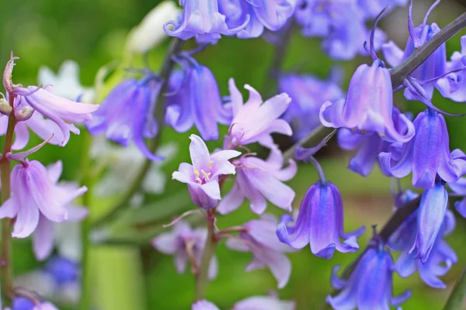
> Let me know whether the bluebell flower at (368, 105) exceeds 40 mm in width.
no
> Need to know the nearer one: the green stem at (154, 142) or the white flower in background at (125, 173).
The green stem sits closer.
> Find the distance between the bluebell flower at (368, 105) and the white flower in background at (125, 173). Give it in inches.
About 4.9 in.
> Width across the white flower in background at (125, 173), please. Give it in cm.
roughly 2.2 cm
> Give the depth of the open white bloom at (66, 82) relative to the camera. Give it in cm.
Estimated at 29.0 cm.
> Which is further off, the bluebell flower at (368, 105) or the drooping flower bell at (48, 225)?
The drooping flower bell is further away.
